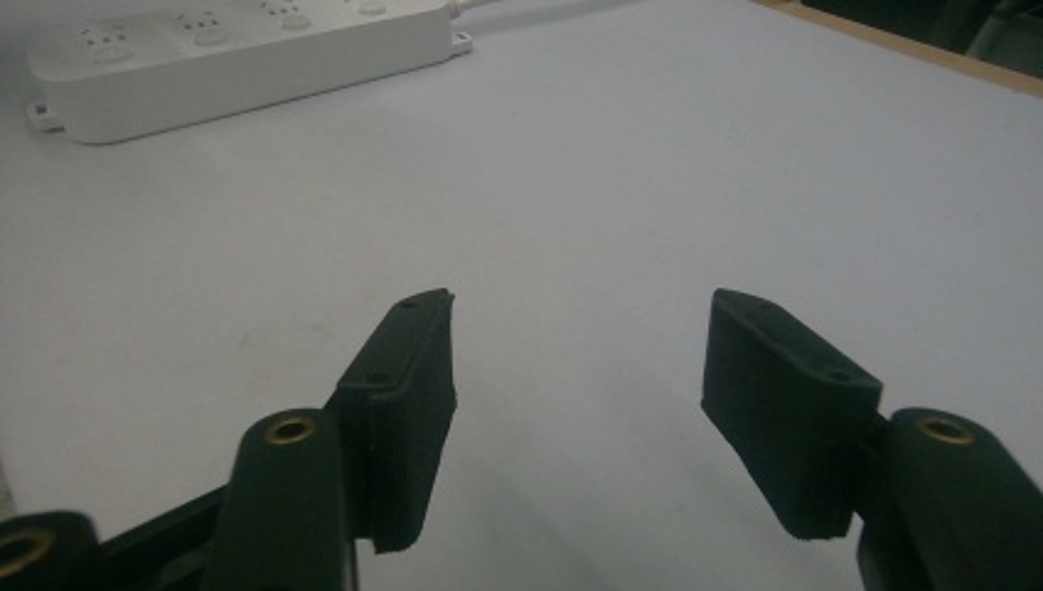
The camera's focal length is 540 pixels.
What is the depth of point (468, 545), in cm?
13.3
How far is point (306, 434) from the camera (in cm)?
6.5
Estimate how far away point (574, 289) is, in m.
0.197
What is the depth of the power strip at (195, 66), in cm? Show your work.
Physical size ≈ 19.5 cm
Edges: (43, 91), (449, 26)
Size in pixels = √((449 − 43)² + (91 − 26)²) = 411 px
Distance from the camera = focal length × physical size ÷ size in pixels = 540 × 19.5 ÷ 411 = 25.6 cm
